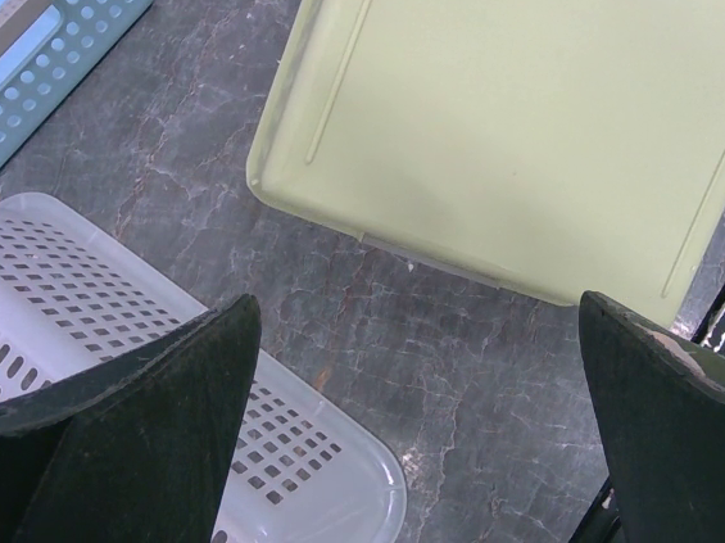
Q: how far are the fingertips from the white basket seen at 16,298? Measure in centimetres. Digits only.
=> 22.7
